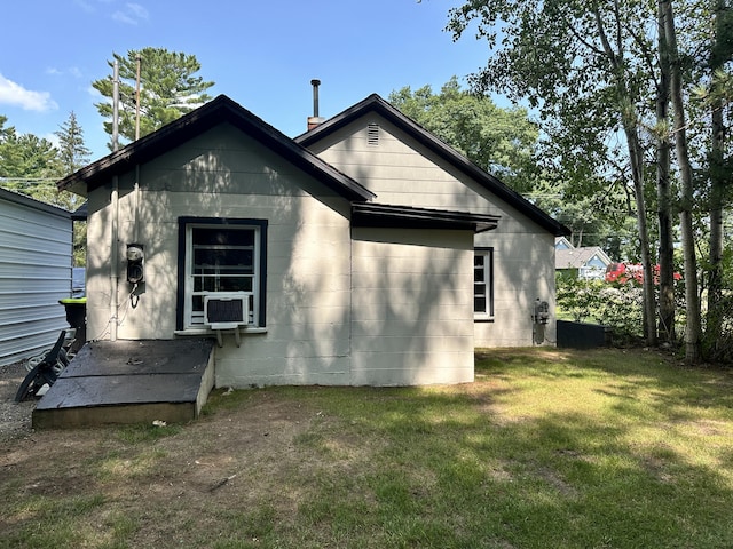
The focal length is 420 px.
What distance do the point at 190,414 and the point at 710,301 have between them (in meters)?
9.65

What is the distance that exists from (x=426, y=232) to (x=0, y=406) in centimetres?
625

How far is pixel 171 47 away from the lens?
112 feet

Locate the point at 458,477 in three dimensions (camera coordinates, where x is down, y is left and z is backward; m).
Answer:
(1.62, -0.73, -3.34)

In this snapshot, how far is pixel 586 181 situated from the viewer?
11.2m

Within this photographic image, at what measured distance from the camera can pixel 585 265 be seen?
153ft

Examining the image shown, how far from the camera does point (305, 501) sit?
9.69ft

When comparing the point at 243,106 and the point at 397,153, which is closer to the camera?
the point at 243,106

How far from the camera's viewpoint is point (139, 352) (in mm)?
5508

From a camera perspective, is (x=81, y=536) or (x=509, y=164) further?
(x=509, y=164)

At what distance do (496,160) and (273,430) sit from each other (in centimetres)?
2650

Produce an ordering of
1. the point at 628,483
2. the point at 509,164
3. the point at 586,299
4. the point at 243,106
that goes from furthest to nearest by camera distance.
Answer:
the point at 509,164 > the point at 586,299 > the point at 243,106 > the point at 628,483

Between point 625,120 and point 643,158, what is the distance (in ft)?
14.0

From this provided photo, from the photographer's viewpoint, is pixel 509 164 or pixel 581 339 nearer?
pixel 581 339

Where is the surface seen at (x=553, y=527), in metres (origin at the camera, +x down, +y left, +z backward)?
(1.61, -1.19, -2.67)

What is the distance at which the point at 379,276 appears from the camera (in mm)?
6516

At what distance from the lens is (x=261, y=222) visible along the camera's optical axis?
20.4 ft

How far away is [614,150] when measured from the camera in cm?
1092

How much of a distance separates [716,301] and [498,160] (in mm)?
20588

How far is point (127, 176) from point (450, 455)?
18.2 ft

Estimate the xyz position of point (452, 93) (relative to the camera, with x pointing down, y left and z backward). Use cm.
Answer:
(-1604, -764, -3706)

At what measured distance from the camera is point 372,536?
254 cm

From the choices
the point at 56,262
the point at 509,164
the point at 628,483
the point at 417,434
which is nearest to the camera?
the point at 628,483
